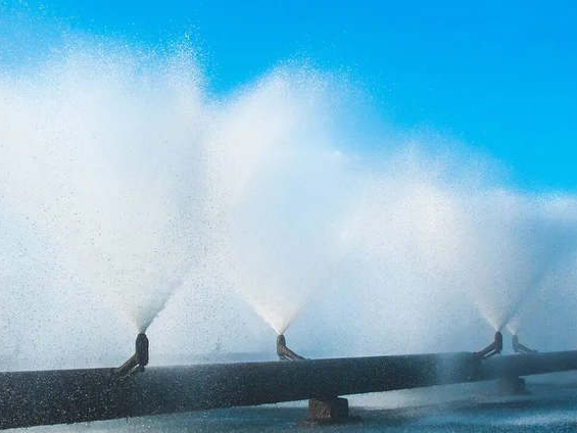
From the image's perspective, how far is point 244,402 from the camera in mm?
20085

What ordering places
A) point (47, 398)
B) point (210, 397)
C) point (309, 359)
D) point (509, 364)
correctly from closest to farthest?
point (47, 398), point (210, 397), point (309, 359), point (509, 364)

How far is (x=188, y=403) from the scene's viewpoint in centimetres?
1811

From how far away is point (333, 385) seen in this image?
77.2 feet

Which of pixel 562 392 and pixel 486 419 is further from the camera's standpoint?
pixel 562 392

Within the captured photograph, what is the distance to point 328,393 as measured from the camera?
2340cm

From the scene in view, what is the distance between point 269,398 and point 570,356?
35.6 m

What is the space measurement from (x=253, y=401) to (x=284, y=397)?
1.42 metres

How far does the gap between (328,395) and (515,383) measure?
68.6ft

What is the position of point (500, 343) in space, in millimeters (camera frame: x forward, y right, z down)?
(34461, 12690, 7609)

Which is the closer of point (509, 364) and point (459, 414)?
point (459, 414)

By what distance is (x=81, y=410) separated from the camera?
1486 centimetres

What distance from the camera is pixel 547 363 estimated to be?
43.4 m

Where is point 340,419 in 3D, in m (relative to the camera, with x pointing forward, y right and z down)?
(23.35, 2.11, 8.23)

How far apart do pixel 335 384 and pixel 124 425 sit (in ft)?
30.2

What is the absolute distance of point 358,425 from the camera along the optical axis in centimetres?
2254

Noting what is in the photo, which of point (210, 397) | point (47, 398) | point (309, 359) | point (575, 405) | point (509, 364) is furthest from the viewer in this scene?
point (509, 364)

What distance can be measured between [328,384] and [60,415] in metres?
11.6

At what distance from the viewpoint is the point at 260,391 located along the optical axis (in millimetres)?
20650

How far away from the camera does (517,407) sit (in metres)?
29.3

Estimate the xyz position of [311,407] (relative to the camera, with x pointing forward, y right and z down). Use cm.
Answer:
(2364, 96, 787)

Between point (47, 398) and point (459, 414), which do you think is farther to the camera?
point (459, 414)

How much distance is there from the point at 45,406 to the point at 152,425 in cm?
1102
